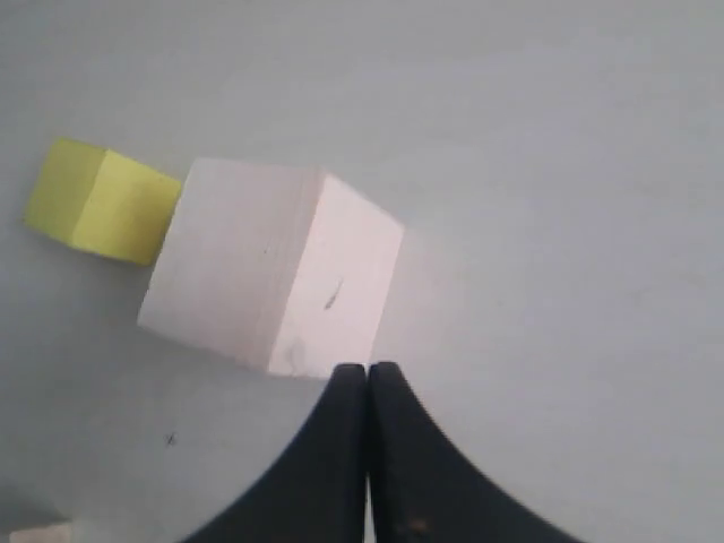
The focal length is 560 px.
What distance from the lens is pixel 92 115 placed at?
0.460m

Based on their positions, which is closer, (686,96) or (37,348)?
(686,96)

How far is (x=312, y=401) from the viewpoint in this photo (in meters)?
0.293

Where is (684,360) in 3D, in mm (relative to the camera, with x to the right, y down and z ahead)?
(125, 43, 217)

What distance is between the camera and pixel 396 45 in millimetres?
322

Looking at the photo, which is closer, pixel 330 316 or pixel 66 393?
pixel 330 316

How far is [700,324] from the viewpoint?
0.712 feet

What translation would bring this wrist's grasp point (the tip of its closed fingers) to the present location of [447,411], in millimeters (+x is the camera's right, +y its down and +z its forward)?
(39, 40, 137)

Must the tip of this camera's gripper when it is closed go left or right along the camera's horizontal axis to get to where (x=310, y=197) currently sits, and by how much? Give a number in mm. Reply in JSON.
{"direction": "left", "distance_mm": 22}

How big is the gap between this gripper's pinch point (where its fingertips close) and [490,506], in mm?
55

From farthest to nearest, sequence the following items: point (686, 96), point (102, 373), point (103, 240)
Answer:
point (102, 373)
point (103, 240)
point (686, 96)

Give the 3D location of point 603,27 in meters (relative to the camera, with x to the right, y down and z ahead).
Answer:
(0.114, -0.104, 0.263)

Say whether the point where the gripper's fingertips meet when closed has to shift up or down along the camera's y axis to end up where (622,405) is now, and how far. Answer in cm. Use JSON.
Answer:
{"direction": "down", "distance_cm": 2.8}

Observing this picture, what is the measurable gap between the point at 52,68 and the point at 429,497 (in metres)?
0.561

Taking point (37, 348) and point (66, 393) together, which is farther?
point (37, 348)

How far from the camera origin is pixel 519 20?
0.939 ft

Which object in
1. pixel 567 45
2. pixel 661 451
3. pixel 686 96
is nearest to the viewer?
pixel 661 451

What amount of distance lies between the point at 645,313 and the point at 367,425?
17.2 cm

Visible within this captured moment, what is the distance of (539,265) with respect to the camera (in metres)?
0.252

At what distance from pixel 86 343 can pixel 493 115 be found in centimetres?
31.1

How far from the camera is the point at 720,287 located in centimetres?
21.7

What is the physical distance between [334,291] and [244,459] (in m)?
0.125

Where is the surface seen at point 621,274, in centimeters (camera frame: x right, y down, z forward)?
(10.9, 1.0, 23.5)

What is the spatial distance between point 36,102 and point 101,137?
0.384ft

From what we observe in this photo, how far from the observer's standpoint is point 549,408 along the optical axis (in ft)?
0.774

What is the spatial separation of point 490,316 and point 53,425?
31.4cm

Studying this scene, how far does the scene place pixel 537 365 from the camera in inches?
9.53
